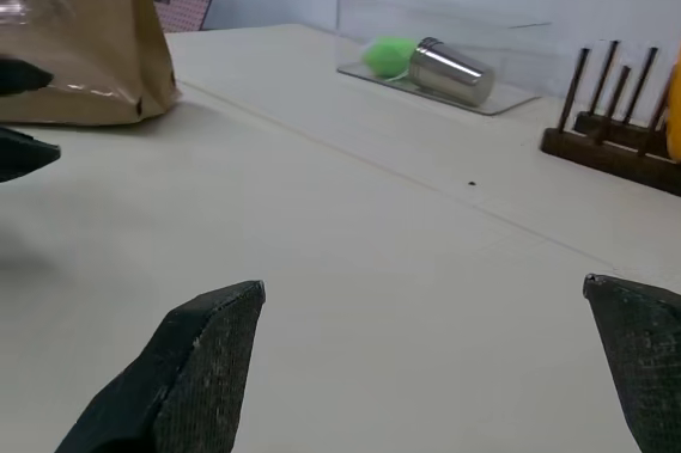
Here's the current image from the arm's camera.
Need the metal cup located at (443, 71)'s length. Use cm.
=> 10.4 cm
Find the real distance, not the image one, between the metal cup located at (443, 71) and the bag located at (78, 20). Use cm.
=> 35.8 cm
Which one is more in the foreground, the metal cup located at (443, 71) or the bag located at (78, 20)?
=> the bag
